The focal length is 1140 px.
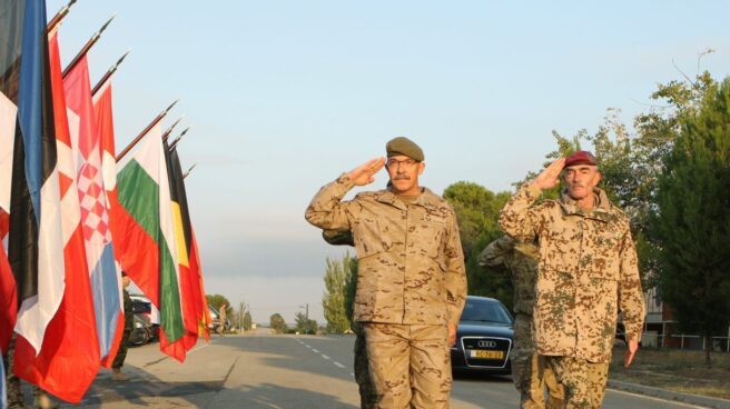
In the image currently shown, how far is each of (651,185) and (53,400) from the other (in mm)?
29472

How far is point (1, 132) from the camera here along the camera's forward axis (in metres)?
8.72

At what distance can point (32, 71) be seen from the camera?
30.2 ft

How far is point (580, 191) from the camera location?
7520 millimetres

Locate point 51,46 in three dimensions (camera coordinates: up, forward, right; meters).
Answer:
(1.51, 10.83, -2.98)

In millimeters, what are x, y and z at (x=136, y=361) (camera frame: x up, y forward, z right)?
(-3444, 24875, -5001)

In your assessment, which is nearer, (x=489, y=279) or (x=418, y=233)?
(x=418, y=233)

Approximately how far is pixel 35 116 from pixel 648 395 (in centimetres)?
1118

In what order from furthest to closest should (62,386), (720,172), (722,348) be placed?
(722,348)
(720,172)
(62,386)

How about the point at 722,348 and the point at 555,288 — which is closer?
the point at 555,288

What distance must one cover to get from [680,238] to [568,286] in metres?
19.4

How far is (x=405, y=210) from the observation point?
7.27m

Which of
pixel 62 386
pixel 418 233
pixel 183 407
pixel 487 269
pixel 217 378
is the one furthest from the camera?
pixel 217 378

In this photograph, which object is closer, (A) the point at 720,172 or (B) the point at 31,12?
(B) the point at 31,12

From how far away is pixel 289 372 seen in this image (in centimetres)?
2008

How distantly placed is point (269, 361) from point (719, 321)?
1004cm

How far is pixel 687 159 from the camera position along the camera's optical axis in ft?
88.6

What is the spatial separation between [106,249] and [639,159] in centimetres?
3123

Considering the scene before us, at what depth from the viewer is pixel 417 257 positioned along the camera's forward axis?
7.19 metres

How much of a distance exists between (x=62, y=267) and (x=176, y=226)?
987cm

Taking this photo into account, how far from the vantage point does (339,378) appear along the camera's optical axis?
18594 millimetres

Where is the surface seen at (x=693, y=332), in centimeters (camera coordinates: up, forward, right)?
(-297, 2625, 759)

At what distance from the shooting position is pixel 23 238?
8.36 meters
